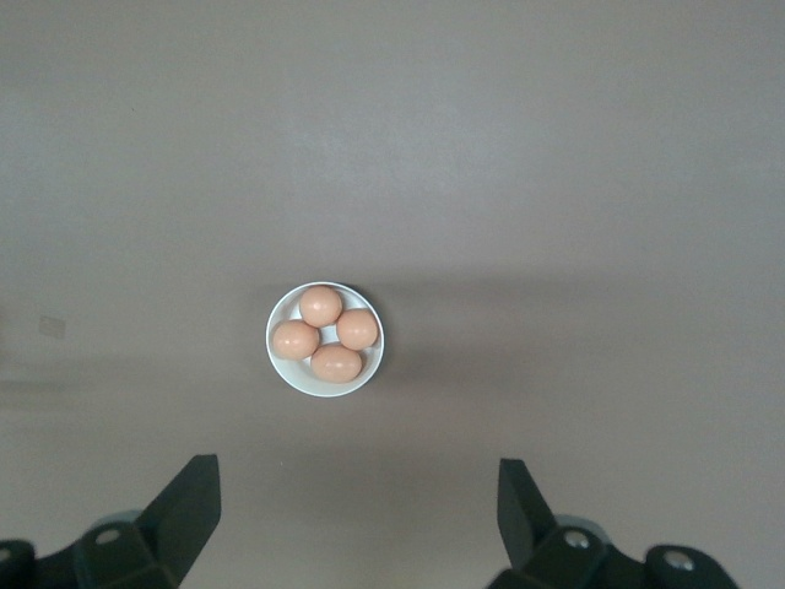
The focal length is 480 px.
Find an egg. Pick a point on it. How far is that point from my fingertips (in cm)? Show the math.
Where the fingertips would meet: pixel (364, 469), depth ≈ 16.4 cm
Egg: pixel (336, 362), depth ≈ 47.9 cm
Forward = object depth - fingertip depth = 47.9 - 16.4 = 31.5 cm
Right of the fingertips ≈ -4.8 cm
Down from the fingertips ≈ 0.7 cm
Straight-line distance = √(forward² + right² + down²) = √(31.5² + (-4.8)² + 0.7²) = 31.9 cm
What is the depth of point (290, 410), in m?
0.538
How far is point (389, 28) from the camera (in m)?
0.466
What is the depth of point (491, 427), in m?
0.530
